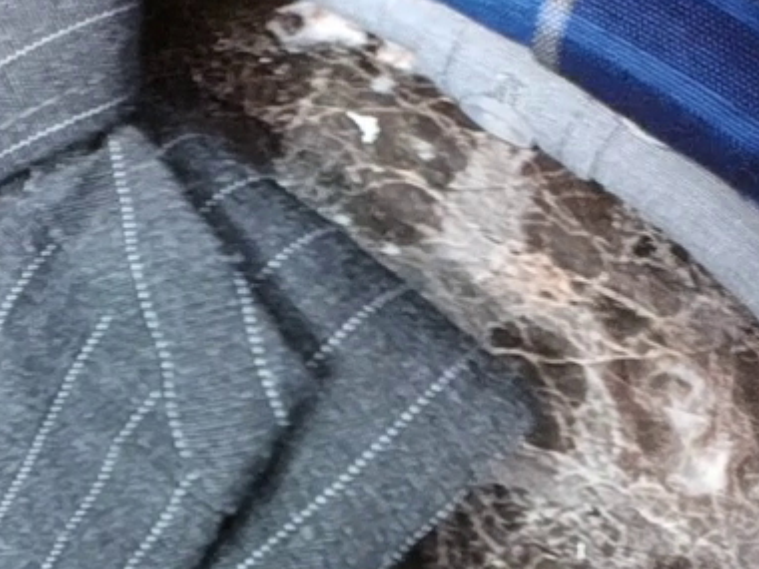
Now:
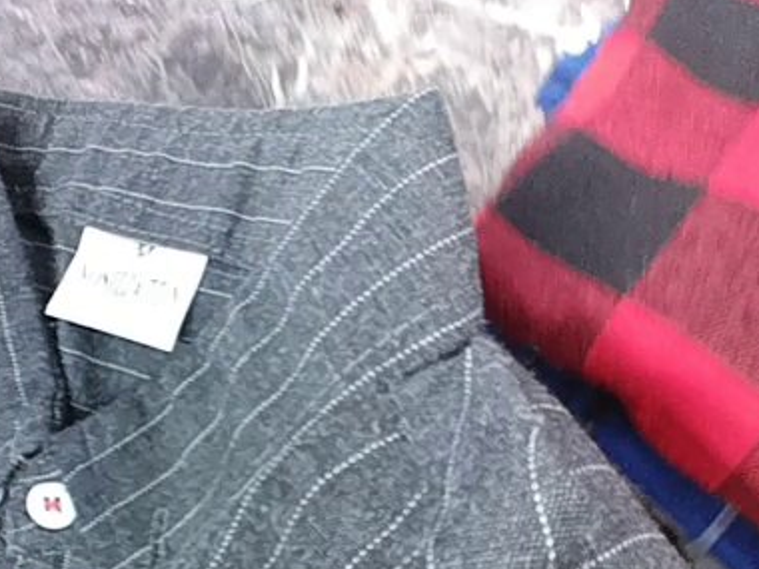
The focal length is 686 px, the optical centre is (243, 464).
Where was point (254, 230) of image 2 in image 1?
out of view
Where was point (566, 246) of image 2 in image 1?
out of view
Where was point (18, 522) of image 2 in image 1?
out of view
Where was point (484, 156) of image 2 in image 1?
out of view
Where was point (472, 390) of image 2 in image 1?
moved
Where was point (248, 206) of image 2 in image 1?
out of view
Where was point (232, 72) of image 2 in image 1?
out of view
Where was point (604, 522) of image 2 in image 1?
moved
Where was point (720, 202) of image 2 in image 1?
out of view
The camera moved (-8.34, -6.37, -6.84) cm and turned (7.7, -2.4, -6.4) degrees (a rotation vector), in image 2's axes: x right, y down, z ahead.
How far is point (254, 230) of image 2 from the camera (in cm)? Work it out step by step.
Same point in image 1: out of view, so can't triangulate
Depth ≈ 12.8 cm
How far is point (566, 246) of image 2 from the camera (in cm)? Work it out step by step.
Same point in image 1: out of view, so can't triangulate
Depth ≈ 12.8 cm
